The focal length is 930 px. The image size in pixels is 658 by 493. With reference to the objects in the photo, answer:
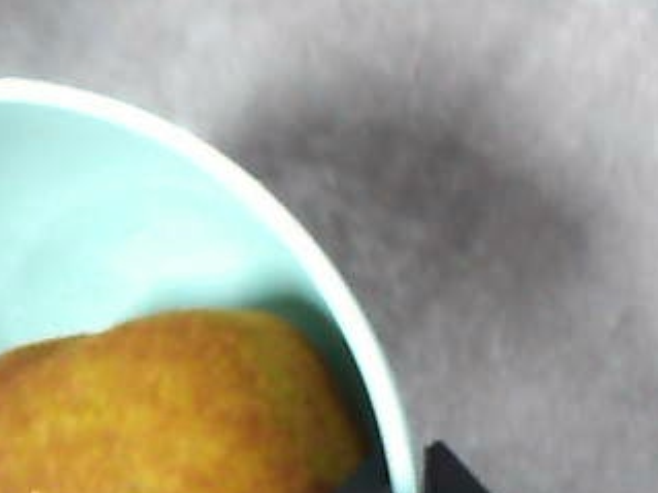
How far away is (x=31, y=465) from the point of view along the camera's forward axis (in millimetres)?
134

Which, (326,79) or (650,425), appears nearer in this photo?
(650,425)

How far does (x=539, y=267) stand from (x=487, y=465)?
1.53 inches

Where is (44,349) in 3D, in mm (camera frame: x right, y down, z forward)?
(-44, 16, 151)

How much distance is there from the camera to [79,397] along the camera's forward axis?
13.7 centimetres

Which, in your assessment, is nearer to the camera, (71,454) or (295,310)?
(71,454)

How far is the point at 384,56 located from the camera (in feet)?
0.63

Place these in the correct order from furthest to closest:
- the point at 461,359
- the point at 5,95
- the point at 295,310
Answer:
the point at 461,359
the point at 295,310
the point at 5,95

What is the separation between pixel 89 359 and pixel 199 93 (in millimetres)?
81

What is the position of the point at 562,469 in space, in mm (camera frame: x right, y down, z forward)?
(43, 41, 169)

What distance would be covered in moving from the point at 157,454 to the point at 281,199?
7.7 centimetres

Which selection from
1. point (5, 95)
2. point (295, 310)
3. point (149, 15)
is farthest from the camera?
point (149, 15)

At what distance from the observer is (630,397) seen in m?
0.17

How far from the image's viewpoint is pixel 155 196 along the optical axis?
16.0 centimetres

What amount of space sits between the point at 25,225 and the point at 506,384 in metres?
0.09

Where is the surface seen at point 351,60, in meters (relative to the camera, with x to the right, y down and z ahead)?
(0.005, -0.039, 0.194)

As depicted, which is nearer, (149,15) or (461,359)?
(461,359)

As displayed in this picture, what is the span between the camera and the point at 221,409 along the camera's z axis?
0.13 metres

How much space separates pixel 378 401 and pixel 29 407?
0.185 feet

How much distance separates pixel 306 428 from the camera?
13.7 centimetres

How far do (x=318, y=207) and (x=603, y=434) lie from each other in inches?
2.84

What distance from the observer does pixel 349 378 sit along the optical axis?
14.9cm

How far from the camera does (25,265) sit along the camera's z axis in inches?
6.98
